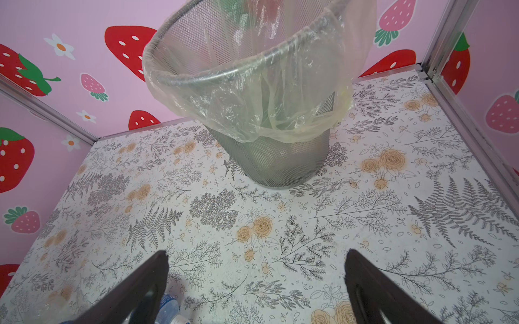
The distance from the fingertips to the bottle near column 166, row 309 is 0.312m.
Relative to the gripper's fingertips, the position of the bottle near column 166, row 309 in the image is lower.
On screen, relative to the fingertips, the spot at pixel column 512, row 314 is lower.
